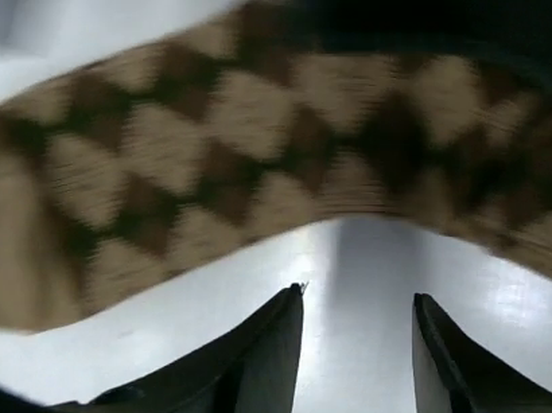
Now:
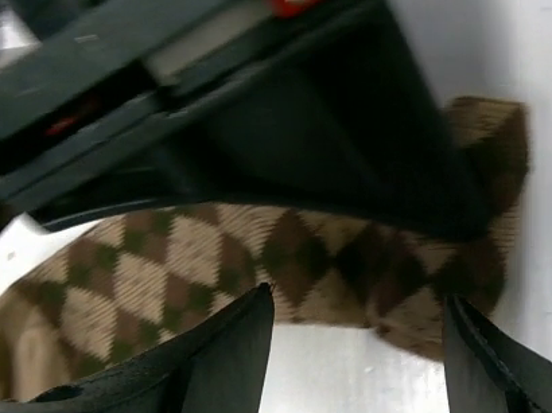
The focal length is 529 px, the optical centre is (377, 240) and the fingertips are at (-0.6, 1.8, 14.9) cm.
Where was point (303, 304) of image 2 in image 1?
[398, 198]
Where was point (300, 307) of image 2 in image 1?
[394, 201]
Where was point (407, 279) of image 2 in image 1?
[548, 191]
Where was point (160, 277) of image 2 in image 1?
[195, 141]
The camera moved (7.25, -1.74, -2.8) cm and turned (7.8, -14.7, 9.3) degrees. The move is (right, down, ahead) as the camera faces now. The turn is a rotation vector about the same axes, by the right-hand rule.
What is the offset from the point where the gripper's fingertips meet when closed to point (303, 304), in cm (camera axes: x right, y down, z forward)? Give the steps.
In image 1: (398, 198)
Lens distortion: small
Without the rotation = (398, 198) rotated by (-7.8, 14.7, -9.3) degrees = (536, 256)
Shift in x = 536 - 303 = 233 px
Pixels from centre = 536 - 377 = 159 px
Depth = (focal length × move right - pixels from centre × move ahead) / shift = (529 × 7.25 - 159 × (-2.8)) / 233 = (3835.25 - (-445.2)) / 233 = 4280.45 / 233 = 18.4 cm
Right of the camera = (x - centre x) × depth / focal length = (303 - 377) × 18.4 / 529 = -2.6 cm
Down from the camera = (y - centre y) × depth / focal length = (304 - 240) × 18.4 / 529 = 2.2 cm
From the fingertips = (right, down, depth) - fingertips = (-2.6, 2.2, 18.4) - (-0.6, 1.8, 14.9) = (-2.0, 0.4, 3.5) cm
If I closed now, would that point be between the fingertips? no
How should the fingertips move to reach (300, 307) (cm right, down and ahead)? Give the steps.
In image 1: (394, 201)
Lens distortion: small
Without the rotation = (394, 201) rotated by (-7.8, 14.7, -9.3) degrees = (533, 259)
Shift in x = 533 - 300 = 233 px
Pixels from centre = 533 - 377 = 156 px
Depth = (focal length × move right - pixels from centre × move ahead) / shift = (529 × 7.25 - 156 × (-2.8)) / 233 = (3835.25 - (-436.8)) / 233 = 4272.05 / 233 = 18.3 cm
Right of the camera = (x - centre x) × depth / focal length = (300 - 377) × 18.3 / 529 = -2.7 cm
Down from the camera = (y - centre y) × depth / focal length = (307 - 240) × 18.3 / 529 = 2.3 cm
From the fingertips = (right, down, depth) - fingertips = (-2.7, 2.3, 18.3) - (-0.6, 1.8, 14.9) = (-2.1, 0.5, 3.4) cm
If I closed now, would that point be between the fingertips? no
